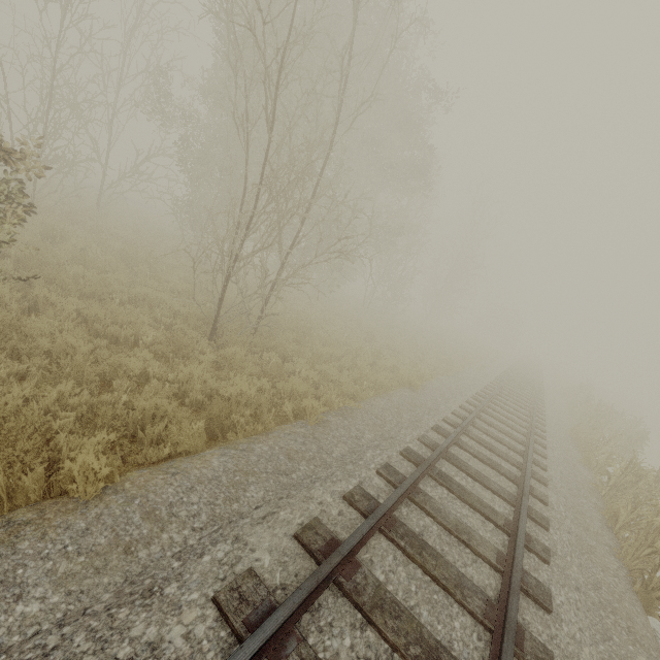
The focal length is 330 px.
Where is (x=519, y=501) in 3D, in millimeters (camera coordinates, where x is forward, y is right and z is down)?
(5879, 3371, 3059)

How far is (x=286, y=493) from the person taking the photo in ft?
13.4

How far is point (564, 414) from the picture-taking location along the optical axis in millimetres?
17875

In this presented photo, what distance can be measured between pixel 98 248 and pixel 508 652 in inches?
545

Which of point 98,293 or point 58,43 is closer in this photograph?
point 98,293

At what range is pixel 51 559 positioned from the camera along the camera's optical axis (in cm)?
252

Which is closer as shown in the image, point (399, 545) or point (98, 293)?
point (399, 545)

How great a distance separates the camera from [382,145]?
1786 cm

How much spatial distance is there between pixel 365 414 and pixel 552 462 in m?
5.67

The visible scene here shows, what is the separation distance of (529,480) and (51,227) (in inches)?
599

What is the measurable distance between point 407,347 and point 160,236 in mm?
13753

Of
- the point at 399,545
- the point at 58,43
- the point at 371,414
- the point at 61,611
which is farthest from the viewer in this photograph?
the point at 58,43

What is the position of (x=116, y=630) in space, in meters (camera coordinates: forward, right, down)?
(2.19, -1.42, 1.99)

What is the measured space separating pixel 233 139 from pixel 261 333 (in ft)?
32.9

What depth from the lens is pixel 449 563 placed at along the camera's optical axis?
12.6 ft

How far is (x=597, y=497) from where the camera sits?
8477 millimetres

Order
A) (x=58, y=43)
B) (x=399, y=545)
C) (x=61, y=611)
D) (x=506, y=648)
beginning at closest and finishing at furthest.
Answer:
(x=61, y=611)
(x=506, y=648)
(x=399, y=545)
(x=58, y=43)

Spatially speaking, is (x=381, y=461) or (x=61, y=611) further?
(x=381, y=461)

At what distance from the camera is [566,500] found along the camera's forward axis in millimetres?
7184

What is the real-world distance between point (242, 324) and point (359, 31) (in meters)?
16.0

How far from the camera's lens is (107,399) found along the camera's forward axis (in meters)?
4.97
